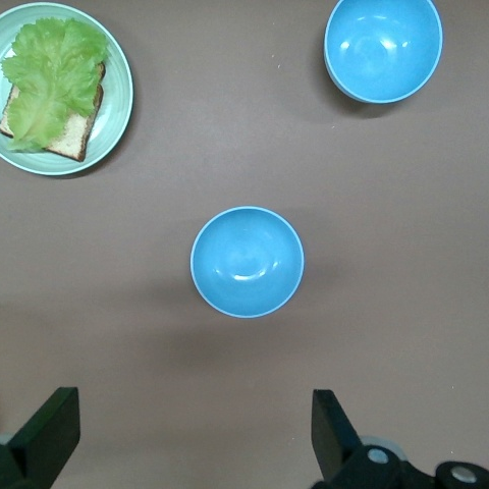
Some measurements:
Q: In its own camera frame, must the tool tip rise or drop to point straight at the blue bowl at (248, 261)?
A: Nudge it up.
Q: How far left or right should I steer the arm to line up with the blue bowl at (248, 261), in centimetres?
A: 4.3 cm to the right, more or less.
Q: How far is the blue bowl at (248, 261) in front of your fingers, counting only the direction they point, in centimetres?
A: Approximately 34.9 cm.
